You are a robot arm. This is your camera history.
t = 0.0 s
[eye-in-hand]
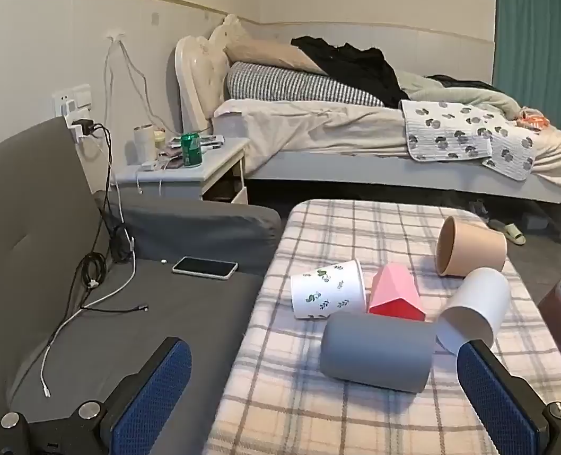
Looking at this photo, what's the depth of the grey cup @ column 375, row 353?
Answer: Roughly 26.0 cm.
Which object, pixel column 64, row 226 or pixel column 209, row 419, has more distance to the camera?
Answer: Pixel column 64, row 226.
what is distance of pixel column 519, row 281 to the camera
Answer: Roughly 40.0 cm.
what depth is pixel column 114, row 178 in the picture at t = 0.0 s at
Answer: Roughly 106.3 cm.
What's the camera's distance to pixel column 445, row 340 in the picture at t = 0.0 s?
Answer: Roughly 31.3 cm.
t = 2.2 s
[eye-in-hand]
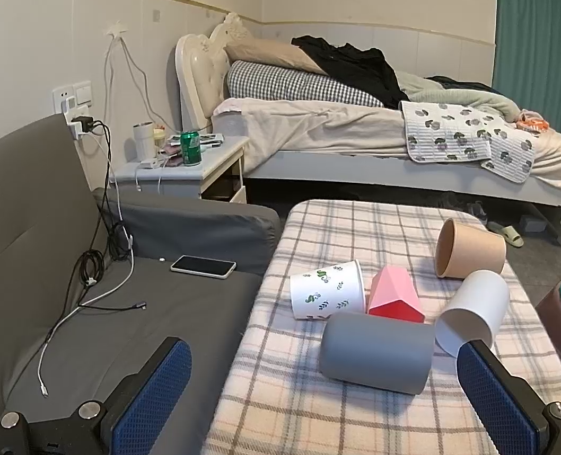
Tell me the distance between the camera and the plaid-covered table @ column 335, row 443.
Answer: Roughly 23.7 cm.
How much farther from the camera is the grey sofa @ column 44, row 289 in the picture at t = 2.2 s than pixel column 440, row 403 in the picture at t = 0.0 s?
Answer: 34.5 cm.
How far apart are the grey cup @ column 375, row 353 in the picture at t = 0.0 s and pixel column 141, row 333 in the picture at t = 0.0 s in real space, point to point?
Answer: Roughly 54.5 cm.
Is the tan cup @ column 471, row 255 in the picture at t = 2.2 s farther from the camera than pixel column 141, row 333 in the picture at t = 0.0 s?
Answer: No.
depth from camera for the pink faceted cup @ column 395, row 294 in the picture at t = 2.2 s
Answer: Roughly 31.7 cm.
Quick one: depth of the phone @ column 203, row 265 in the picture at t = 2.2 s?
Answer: Roughly 81.9 cm.
